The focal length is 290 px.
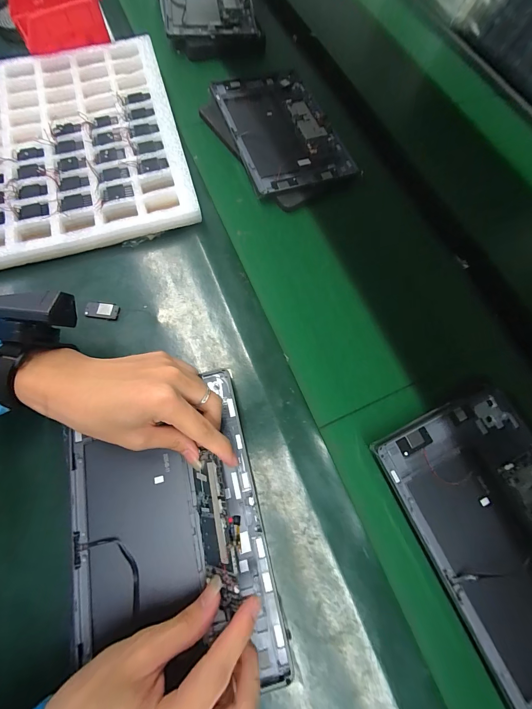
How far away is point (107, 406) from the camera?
0.221 m

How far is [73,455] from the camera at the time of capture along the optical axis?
27.9cm

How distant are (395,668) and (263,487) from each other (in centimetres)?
17.9

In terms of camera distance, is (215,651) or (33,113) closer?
(215,651)

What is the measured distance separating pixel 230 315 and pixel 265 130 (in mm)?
360

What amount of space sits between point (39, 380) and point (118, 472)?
12.0cm

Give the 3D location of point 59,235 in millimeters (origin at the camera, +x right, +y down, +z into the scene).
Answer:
(-268, -155, 333)

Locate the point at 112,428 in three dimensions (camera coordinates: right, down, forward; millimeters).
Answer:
(-124, 57, 229)

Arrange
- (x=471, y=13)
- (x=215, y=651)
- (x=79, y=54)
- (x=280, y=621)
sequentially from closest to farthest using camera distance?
(x=215, y=651) → (x=280, y=621) → (x=79, y=54) → (x=471, y=13)

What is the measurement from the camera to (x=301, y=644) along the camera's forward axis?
298 millimetres

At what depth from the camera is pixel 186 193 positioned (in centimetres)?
35.4

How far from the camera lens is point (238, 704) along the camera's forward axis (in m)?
0.220

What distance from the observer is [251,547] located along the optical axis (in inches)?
11.23

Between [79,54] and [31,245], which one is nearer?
[31,245]

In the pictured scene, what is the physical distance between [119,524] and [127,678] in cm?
9.7

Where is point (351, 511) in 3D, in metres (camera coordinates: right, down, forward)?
(0.083, 0.154, 0.319)

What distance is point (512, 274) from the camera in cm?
74.9

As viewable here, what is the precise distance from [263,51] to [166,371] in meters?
0.748

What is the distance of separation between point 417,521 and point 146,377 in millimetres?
294

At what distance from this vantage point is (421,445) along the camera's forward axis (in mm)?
330

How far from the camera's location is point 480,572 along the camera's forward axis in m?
0.309

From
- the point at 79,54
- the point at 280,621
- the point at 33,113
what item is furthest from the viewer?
the point at 79,54
